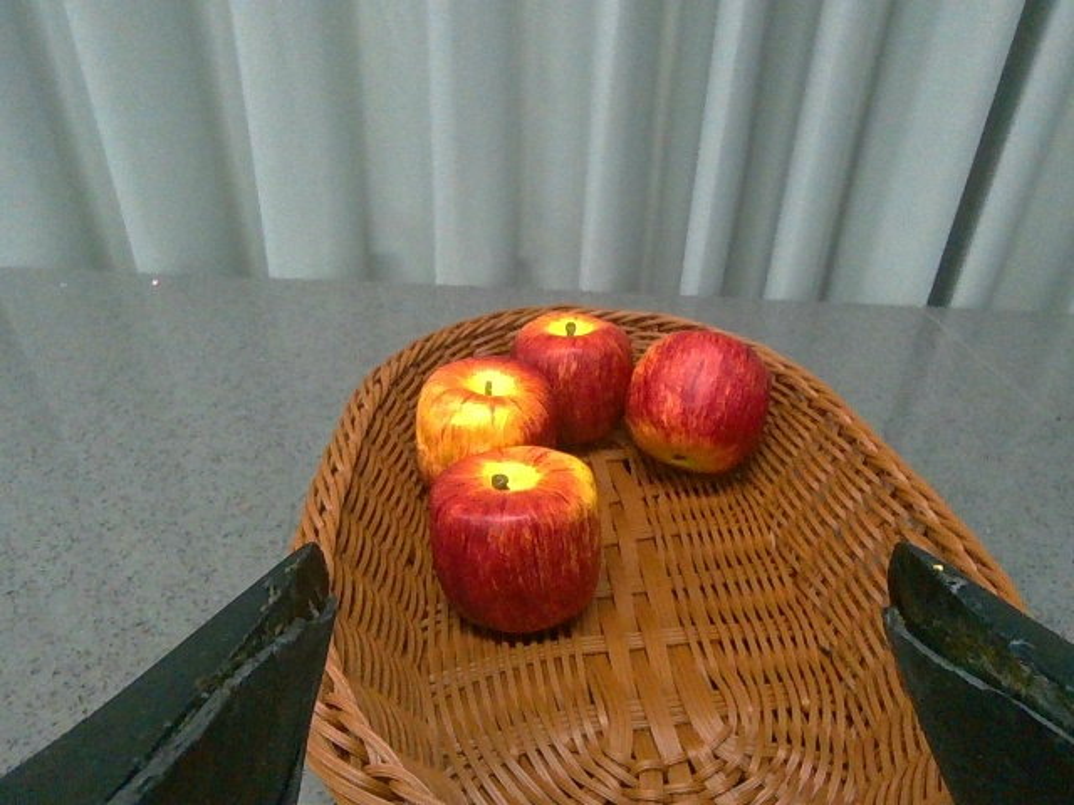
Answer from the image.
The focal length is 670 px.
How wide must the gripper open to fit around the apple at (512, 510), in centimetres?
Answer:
Somewhere near 6.3 centimetres.
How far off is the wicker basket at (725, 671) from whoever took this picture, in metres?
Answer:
Its depth is about 0.252 metres.
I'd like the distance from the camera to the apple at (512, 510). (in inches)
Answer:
Depth: 9.3 inches.
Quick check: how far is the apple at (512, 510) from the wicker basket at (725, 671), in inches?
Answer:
Looks like 4.1 inches.
